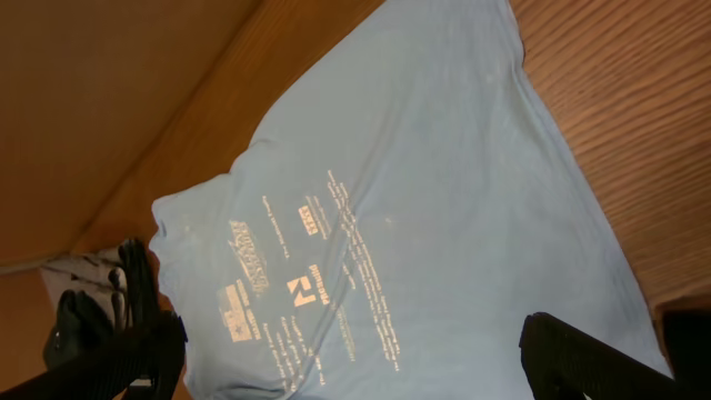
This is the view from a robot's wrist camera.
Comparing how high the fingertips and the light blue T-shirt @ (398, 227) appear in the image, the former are lower.
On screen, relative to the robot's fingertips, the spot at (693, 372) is lower.
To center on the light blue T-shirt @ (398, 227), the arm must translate right.
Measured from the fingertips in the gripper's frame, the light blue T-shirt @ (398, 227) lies 5.1 cm right, 13.5 cm down and 30.0 cm forward.
